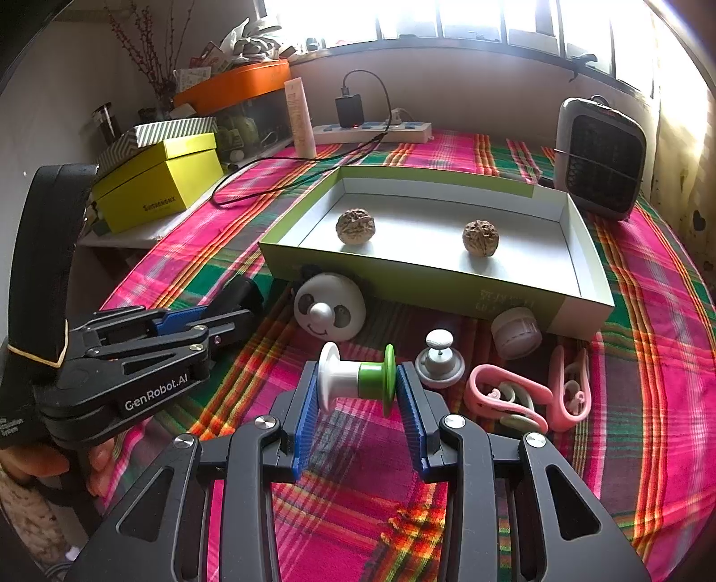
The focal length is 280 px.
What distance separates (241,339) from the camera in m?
0.163

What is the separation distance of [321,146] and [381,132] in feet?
0.397

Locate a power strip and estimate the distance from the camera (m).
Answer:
[372,130], 0.425 m

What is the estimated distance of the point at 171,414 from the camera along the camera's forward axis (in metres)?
0.141

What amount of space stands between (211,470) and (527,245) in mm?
250

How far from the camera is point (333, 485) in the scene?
10.9 centimetres

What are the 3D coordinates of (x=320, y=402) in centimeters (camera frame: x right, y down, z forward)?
(-1.4, 4.2, 10.8)

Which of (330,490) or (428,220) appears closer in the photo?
(330,490)

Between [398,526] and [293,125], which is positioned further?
[293,125]

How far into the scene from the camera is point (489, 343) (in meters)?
0.147

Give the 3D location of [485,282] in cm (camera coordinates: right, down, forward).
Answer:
(7.0, -1.0, 13.6)

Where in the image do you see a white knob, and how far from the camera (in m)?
[439, 358], 0.126 m

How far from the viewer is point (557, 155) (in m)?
0.219

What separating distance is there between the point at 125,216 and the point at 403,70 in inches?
25.86

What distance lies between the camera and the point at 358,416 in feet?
0.434

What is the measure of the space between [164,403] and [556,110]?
724mm

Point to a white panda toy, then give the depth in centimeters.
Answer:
[329, 311], 15.5 centimeters

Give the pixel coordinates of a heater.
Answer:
(600,157)

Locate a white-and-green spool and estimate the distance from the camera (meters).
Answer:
(356, 376), 0.113 meters

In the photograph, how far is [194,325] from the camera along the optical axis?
0.443ft

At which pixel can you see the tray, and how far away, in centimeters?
[403, 282], 16.3 centimeters

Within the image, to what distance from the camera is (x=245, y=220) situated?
299 mm

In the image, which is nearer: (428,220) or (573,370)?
(573,370)
